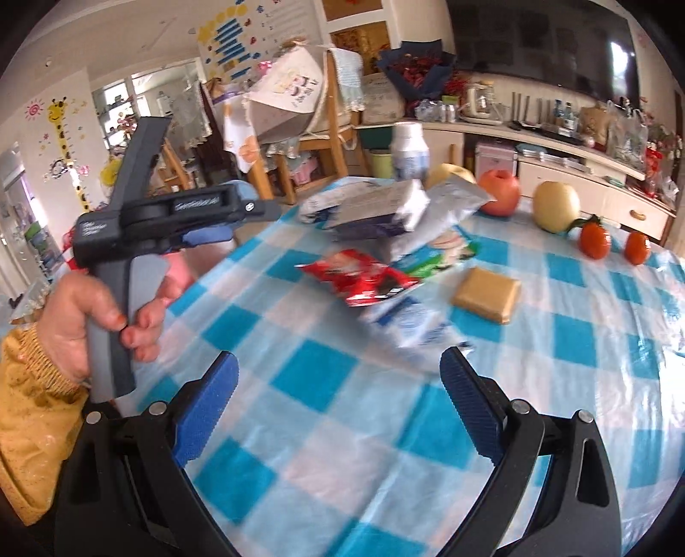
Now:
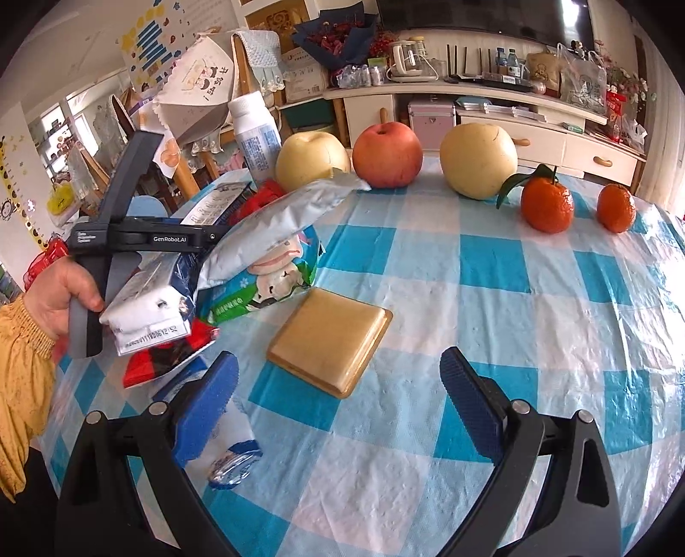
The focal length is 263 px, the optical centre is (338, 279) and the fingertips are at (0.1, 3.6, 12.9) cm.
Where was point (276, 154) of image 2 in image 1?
[423, 174]
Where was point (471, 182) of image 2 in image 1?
[552, 221]
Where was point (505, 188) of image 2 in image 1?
[570, 227]
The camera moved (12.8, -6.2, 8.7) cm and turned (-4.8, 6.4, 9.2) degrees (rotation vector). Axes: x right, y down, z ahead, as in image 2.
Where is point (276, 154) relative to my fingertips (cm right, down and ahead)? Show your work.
Same point in image 1: (423, 174)
Lens distortion: too large to triangulate
Depth by eye: about 26.7 cm
Right of the camera: about -7.0 cm
Down from the camera: about -14.1 cm
From the fingertips = (right, down, depth) - fingertips = (-7.0, -14.1, 26.7) - (0.1, 3.6, 12.9) = (-7.1, -17.7, 13.8) cm
Between the fingers? no
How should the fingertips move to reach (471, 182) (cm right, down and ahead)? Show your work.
Same point in image 1: (552, 221)
Lens distortion: too large to triangulate
Depth by eye: about 21.4 cm
Right of the camera: about 12.6 cm
Down from the camera: about -9.2 cm
From the fingertips = (right, down, depth) - fingertips = (12.6, -9.2, 21.4) - (0.1, 3.6, 12.9) = (12.5, -12.8, 8.5) cm
Between the fingers? no
